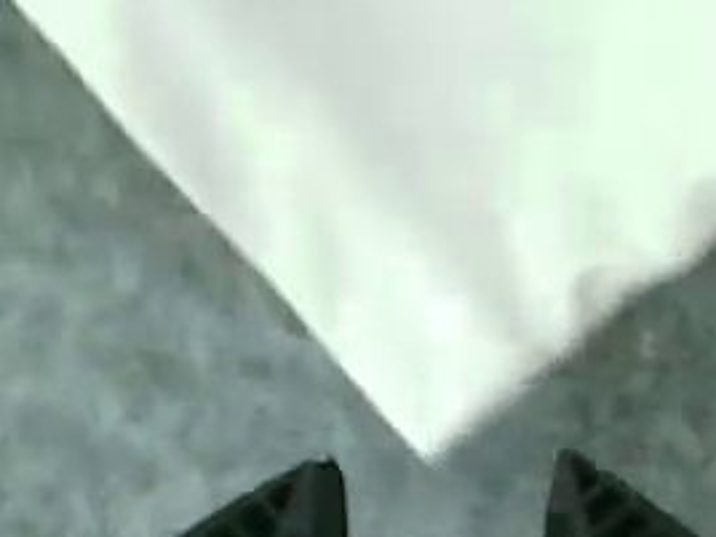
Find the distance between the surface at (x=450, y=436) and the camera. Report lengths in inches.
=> Roughly 6.1 in.
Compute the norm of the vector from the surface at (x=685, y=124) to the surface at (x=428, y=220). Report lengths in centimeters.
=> My estimate is 3.2 cm.
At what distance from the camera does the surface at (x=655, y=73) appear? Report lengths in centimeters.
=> Estimated at 13.7 cm.
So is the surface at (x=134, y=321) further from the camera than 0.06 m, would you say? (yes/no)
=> Yes
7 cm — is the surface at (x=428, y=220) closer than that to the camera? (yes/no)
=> No
